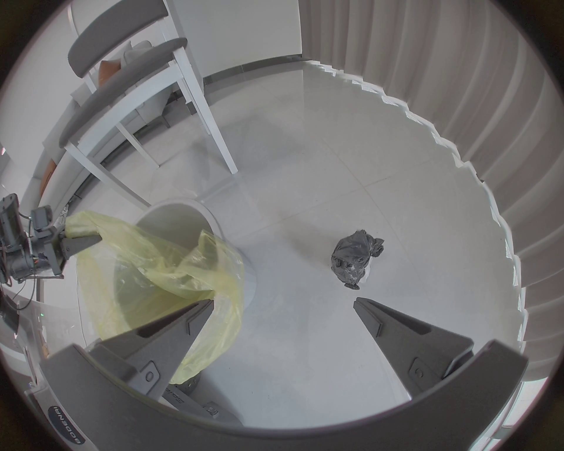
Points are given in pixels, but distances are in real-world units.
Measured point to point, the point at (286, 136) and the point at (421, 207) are 59 centimetres apart.
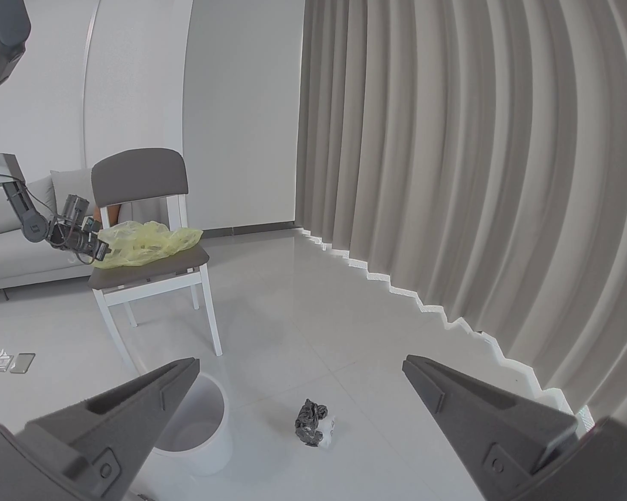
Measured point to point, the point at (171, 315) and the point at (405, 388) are 113 centimetres apart.
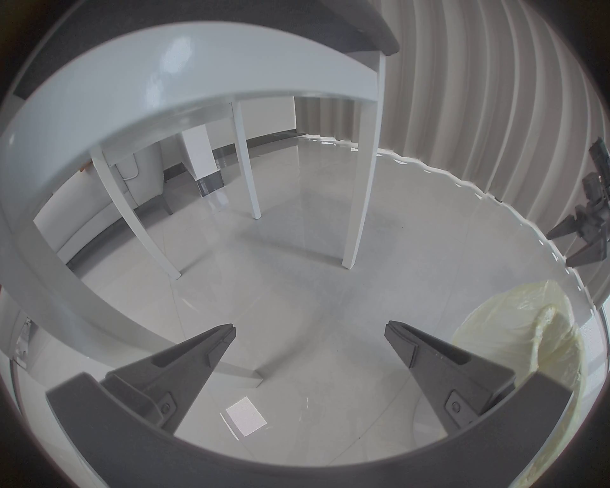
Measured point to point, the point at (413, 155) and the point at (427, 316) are 121 centimetres apart.
